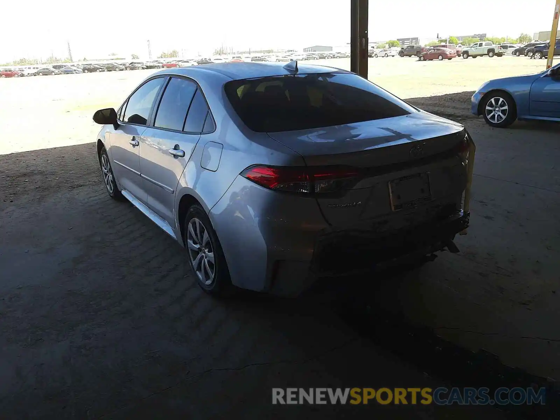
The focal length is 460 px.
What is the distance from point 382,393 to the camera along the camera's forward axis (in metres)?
2.38

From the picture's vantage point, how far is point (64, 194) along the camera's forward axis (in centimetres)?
608

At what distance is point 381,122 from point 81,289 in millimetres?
2582

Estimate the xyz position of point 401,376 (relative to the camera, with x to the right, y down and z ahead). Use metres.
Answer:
(0.66, 0.91, 2.48)

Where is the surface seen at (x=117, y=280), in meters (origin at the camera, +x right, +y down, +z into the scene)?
(-1.31, 0.57, 3.67)

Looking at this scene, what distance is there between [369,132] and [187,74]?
1667mm

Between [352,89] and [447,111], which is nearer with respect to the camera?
[352,89]

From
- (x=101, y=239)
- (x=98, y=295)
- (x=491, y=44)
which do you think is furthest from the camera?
(x=491, y=44)

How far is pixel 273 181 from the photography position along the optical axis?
245cm

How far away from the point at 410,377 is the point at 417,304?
74cm

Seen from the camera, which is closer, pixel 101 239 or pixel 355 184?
pixel 355 184

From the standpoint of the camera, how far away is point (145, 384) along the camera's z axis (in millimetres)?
2508

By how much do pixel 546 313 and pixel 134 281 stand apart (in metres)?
2.98

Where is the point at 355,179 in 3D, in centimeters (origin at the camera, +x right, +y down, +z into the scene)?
(41, -16, 244)

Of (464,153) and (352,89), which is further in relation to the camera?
(352,89)

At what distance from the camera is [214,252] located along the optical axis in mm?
3031

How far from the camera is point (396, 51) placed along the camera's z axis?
62.5 meters

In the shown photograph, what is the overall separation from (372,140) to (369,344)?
1.22 metres

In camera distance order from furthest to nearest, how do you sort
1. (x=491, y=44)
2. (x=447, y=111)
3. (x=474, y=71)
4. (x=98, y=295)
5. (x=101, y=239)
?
(x=491, y=44) → (x=474, y=71) → (x=447, y=111) → (x=101, y=239) → (x=98, y=295)

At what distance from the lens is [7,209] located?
559 centimetres

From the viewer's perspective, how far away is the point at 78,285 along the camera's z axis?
3.63m

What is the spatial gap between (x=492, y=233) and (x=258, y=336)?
2575mm

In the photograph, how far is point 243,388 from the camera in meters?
2.46
